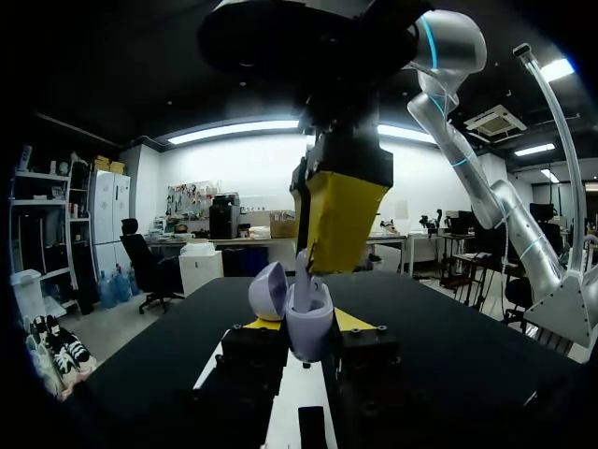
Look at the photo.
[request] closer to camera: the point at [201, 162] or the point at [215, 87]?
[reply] the point at [215, 87]
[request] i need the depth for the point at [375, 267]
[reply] approx. 294 centimeters
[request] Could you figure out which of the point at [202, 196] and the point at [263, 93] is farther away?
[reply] the point at [202, 196]
